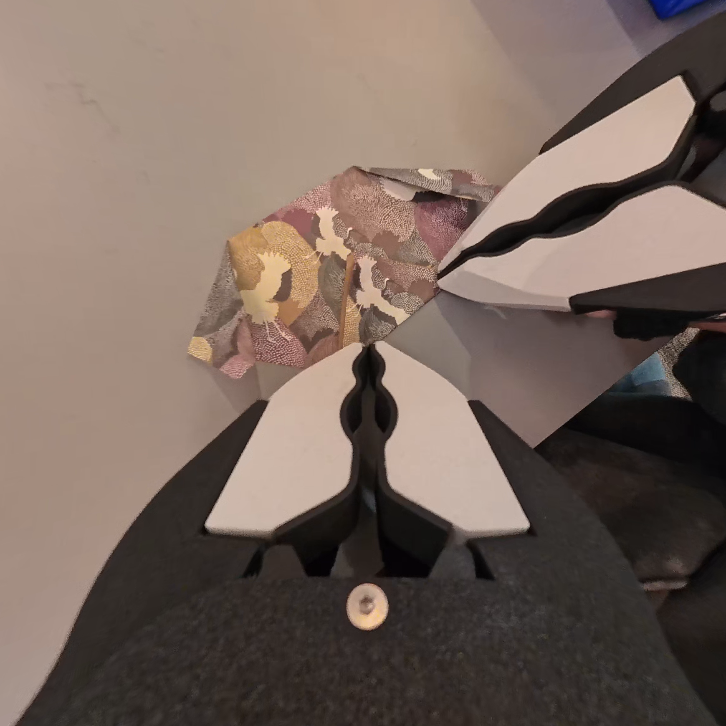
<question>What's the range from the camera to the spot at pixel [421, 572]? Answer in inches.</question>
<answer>The camera is 5.4 inches from the spot at pixel [421, 572].</answer>
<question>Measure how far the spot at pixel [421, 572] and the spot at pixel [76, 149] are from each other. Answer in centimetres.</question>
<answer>Somewhere around 21.8 centimetres.</answer>
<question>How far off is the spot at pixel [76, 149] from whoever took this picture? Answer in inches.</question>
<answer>The camera is 5.4 inches from the spot at pixel [76, 149].</answer>
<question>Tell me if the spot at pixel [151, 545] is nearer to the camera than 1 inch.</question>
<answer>No</answer>
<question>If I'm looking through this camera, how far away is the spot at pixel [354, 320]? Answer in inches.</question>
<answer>Somewhere near 5.8 inches.</answer>
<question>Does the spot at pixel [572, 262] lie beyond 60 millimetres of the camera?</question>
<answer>Yes</answer>
